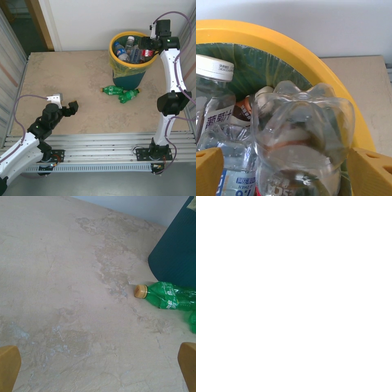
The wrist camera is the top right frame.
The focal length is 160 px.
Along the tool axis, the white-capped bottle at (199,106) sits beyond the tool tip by 5.8 centimetres.
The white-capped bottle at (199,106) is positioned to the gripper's left.
